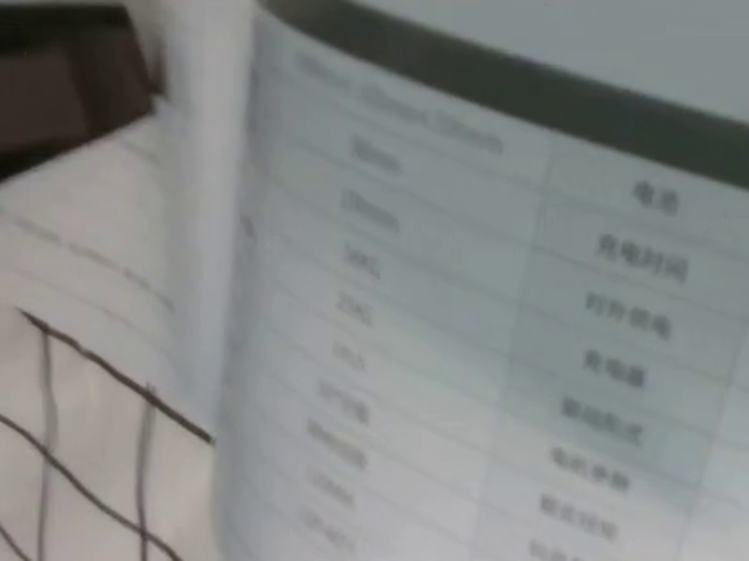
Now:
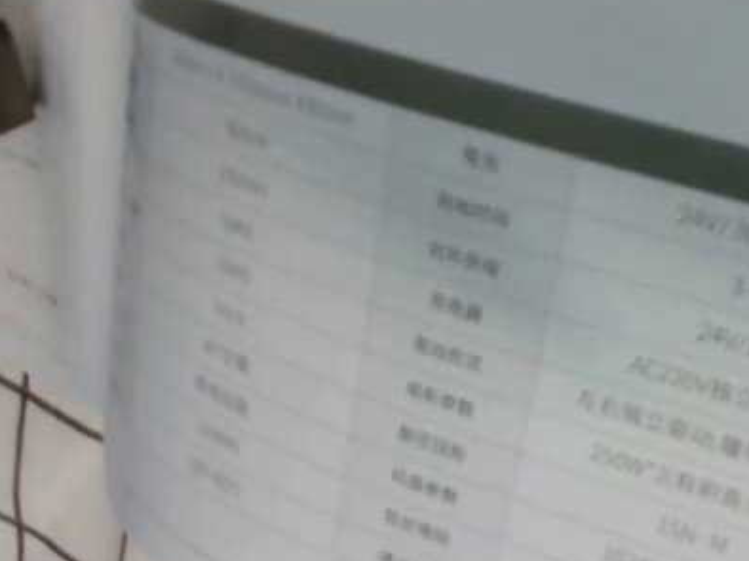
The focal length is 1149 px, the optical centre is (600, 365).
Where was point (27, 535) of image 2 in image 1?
[151, 544]
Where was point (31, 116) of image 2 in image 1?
[151, 108]
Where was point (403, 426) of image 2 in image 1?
[545, 497]
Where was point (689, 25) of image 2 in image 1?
out of view
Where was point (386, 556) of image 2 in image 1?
out of view
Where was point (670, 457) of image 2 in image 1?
out of view
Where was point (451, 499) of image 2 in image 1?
out of view
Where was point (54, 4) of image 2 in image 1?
out of view
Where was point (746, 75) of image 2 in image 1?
out of view
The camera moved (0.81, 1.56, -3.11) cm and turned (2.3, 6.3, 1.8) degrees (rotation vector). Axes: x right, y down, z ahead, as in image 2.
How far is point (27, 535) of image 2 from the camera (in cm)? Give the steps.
In image 1: (151, 544)
Lens distortion: small
With the camera's turn undone = (151, 544) rotated by (-2.3, -6.3, -1.8) degrees = (1, 619)
Shift in y = 619 - 535 = 84 px
Pixels from centre = 619 - 365 = 254 px
Depth = (focal length · move down - pixels from centre · move ahead) / shift = (1149 · 1.56 - 254 · (-3.11)) / 84 = (1792.44 - (-789.94)) / 84 = 2582.38 / 84 = 30.7 cm
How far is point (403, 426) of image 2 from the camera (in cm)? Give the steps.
In image 1: (545, 497)
Lens distortion: small
With the camera's turn undone = (545, 497) rotated by (-2.3, -6.3, -1.8) degrees = (422, 549)
Shift in y = 549 - 426 = 123 px
Pixels from centre = 549 - 365 = 184 px
Depth = (focal length · move down - pixels from centre · move ahead) / shift = (1149 · 1.56 - 184 · (-3.11)) / 123 = (1792.44 - (-572.24)) / 123 = 2364.68 / 123 = 19.2 cm
